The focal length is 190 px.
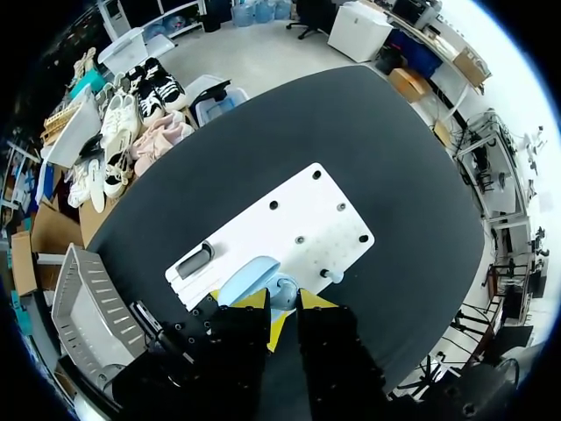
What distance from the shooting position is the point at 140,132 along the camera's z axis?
19.96 inches

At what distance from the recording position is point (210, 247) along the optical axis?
8.57 inches

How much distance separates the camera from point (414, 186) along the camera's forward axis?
30.2cm

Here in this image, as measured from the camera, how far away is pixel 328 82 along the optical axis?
0.323 meters

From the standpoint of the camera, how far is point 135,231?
0.804 feet

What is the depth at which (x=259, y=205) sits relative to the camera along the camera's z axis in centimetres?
26.0

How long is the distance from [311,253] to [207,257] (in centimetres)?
14.4

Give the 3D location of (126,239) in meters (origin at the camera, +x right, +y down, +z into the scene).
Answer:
(-0.283, 0.034, 0.241)

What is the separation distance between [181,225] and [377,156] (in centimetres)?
36.1

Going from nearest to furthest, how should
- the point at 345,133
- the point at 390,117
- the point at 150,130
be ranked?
the point at 345,133
the point at 390,117
the point at 150,130

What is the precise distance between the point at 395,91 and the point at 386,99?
7.9 centimetres

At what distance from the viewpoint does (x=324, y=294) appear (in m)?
0.258

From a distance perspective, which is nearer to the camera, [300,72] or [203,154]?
[203,154]

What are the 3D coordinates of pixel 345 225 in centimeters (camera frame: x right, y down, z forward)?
(9.2, 0.8, 26.7)

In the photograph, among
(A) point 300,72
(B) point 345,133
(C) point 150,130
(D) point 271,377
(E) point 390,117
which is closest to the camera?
(D) point 271,377

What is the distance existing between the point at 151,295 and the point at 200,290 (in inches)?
4.08

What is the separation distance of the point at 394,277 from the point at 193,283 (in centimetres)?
32.8

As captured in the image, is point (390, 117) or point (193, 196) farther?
point (390, 117)

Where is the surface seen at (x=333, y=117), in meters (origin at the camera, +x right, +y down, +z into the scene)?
(0.094, -0.195, 0.306)

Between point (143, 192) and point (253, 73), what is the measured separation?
5.080 feet

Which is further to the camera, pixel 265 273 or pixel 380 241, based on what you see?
pixel 380 241

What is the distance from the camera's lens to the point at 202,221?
25.9 centimetres

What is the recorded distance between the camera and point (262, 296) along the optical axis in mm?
94
